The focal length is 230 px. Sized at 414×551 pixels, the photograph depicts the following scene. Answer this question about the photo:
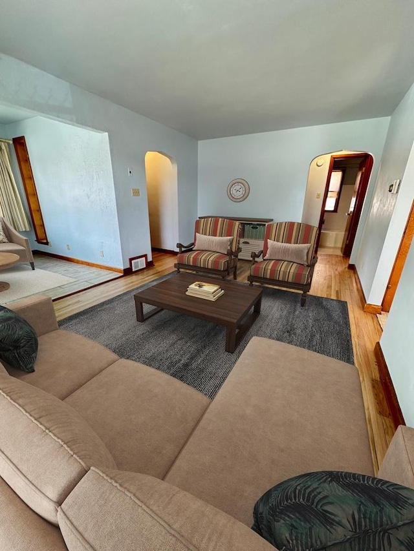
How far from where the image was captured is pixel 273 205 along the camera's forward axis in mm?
4855

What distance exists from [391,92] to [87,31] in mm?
3382

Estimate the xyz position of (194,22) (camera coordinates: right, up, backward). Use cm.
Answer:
(-10, 200, -180)

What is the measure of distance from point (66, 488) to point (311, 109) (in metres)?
4.51

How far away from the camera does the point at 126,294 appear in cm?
323

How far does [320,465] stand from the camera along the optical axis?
80 centimetres

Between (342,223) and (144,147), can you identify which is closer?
(144,147)

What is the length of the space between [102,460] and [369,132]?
522 centimetres

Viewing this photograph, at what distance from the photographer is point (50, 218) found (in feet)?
15.5

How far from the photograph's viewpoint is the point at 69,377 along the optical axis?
117 centimetres

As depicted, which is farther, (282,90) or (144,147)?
(144,147)

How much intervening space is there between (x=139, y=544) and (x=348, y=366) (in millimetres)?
1320

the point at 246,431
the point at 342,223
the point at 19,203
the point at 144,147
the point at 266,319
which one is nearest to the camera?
the point at 246,431

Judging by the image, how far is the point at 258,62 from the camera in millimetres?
2295

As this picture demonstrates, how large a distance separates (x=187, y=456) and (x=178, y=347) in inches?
51.6

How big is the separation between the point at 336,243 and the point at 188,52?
21.0 feet

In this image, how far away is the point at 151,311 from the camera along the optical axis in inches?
107

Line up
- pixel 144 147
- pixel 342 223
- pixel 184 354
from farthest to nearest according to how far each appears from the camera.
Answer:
pixel 342 223
pixel 144 147
pixel 184 354

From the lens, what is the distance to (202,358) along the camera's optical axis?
6.50ft

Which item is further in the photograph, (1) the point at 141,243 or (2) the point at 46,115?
(1) the point at 141,243

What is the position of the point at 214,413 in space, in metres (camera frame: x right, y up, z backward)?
(0.03, -0.61, -1.00)

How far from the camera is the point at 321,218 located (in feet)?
17.9

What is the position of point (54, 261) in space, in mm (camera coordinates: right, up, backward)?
(-3182, 284, -4742)
